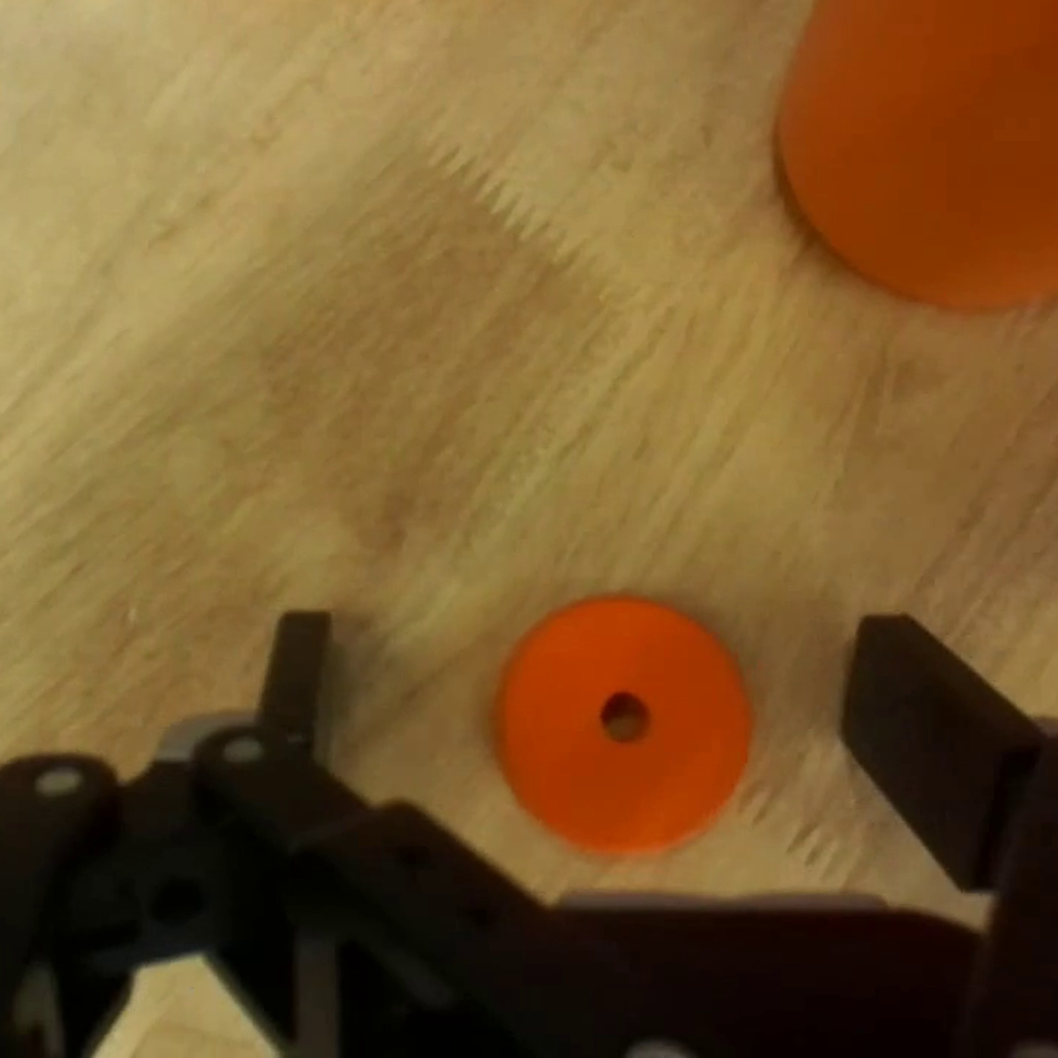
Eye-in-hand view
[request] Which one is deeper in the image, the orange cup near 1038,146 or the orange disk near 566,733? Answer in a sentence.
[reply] Between the orange cup near 1038,146 and the orange disk near 566,733, the one that lies farther from the camera is the orange disk.
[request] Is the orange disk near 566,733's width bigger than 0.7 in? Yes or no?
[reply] Yes.
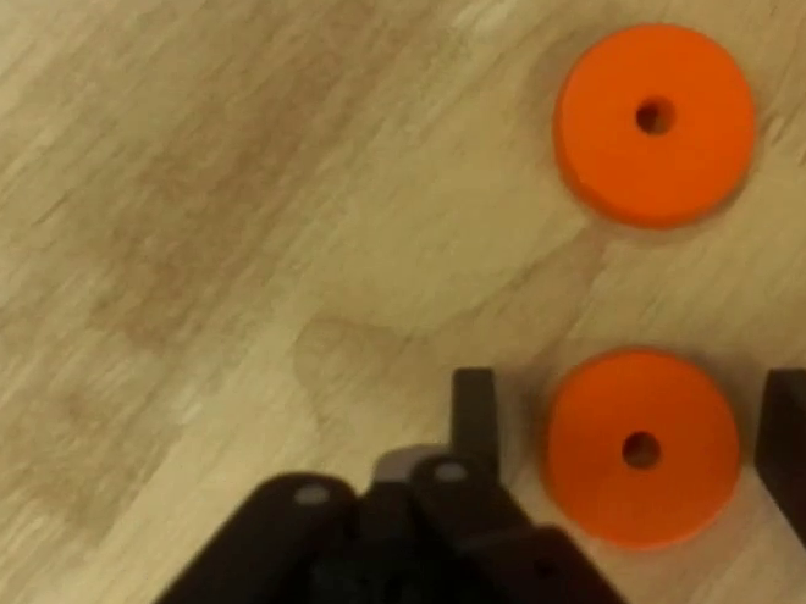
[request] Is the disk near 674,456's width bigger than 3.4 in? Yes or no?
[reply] No.
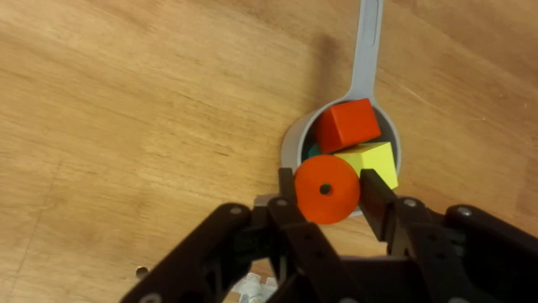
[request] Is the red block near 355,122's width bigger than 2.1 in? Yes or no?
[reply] No.
